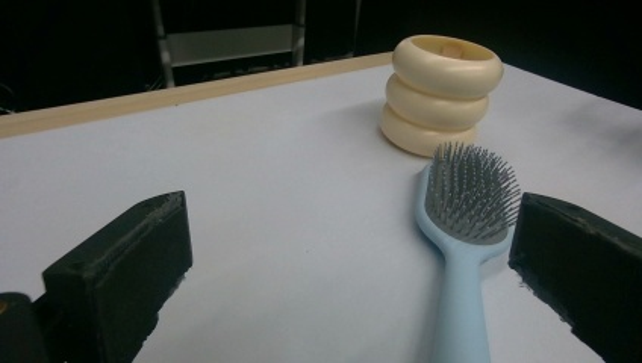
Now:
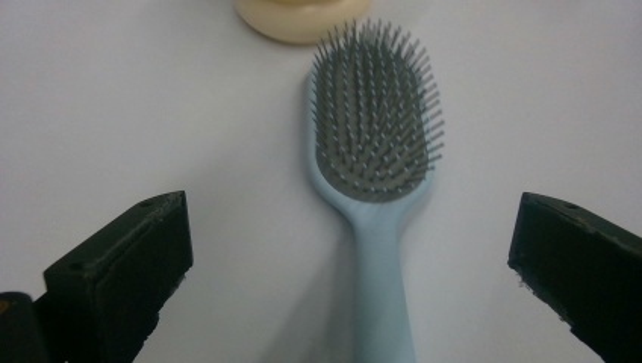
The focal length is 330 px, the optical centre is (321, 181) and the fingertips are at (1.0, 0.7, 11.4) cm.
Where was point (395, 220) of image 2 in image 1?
[479, 258]
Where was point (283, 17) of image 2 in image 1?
[411, 134]
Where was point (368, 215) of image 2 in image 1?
[458, 247]
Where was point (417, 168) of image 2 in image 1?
[498, 228]
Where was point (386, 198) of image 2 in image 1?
[474, 242]
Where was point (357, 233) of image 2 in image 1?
[447, 260]
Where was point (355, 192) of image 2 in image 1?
[450, 231]
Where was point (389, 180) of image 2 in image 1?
[477, 230]
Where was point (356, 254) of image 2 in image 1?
[444, 277]
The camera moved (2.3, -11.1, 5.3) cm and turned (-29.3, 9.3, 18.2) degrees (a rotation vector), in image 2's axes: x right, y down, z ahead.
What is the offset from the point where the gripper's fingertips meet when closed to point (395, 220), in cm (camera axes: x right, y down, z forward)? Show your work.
In image 1: (479, 258)
Lens distortion: small
Without the rotation = (479, 258) rotated by (29.3, -9.3, -18.2) degrees = (412, 43)
Disparity in y = 43 - 220 = -177 px
Pixels from centre = 43 - 181 = -138 px
Depth = (focal length × move down - pixels from centre × move ahead) / disparity = (330 × (-11.1) - (-138) × 5.3) / (-177) = (-3663 - (-731.4)) / (-177) = -2931.6 / (-177) = 16.6 cm
Right of the camera = (x - centre x) × depth / focal length = (395 - 321) × 16.6 / 330 = 3.7 cm
Down from the camera = (y - centre y) × depth / focal length = (220 - 181) × 16.6 / 330 = 2.0 cm
Offset = (right, down, depth) - fingertips = (3.7, 2.0, 16.6) - (1.0, 0.7, 11.4) = (2.7, 1.3, 5.2) cm
Between the fingers? no
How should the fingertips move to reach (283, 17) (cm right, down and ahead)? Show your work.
In image 1: (411, 134)
Lens distortion: small
Without the rotation = (411, 134) rotated by (29.3, -9.3, -18.2) degrees = (316, -90)
Disparity in y = -90 - 17 = -107 px
Pixels from centre = -90 - 181 = -271 px
Depth = (focal length × move down - pixels from centre × move ahead) / disparity = (330 × (-11.1) - (-271) × 5.3) / (-107) = (-3663 - (-1436.3)) / (-107) = -2226.7 / (-107) = 20.8 cm
Right of the camera = (x - centre x) × depth / focal length = (283 - 321) × 20.8 / 330 = -2.4 cm
Down from the camera = (y - centre y) × depth / focal length = (17 - 181) × 20.8 / 330 = -10.3 cm
Offset = (right, down, depth) - fingertips = (-2.4, -10.3, 20.8) - (1.0, 0.7, 11.4) = (-3.4, -11.0, 9.4) cm
Between the fingers? no
